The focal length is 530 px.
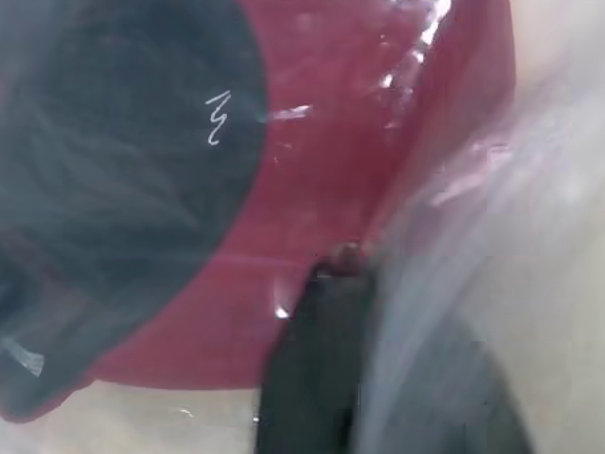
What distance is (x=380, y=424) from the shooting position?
0.239 feet

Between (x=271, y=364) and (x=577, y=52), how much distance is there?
4.52 inches

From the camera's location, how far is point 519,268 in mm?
136

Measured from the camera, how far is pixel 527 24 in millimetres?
134

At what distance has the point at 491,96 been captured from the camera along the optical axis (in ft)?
0.386

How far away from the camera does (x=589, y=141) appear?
0.429 feet

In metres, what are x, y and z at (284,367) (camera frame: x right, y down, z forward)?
(-0.003, 0.021, 0.077)

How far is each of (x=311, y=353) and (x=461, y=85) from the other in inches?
3.08

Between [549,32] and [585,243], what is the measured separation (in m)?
0.056

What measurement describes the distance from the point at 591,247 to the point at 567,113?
3.5cm

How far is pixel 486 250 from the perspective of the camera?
0.132 meters

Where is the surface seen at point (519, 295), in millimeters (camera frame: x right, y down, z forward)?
(58, 18, 138)

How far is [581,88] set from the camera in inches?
5.21

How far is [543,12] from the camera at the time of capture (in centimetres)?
13.4

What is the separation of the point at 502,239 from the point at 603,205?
0.027 metres

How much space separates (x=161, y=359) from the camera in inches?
5.85

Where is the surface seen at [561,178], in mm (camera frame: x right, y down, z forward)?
(66, -12, 131)
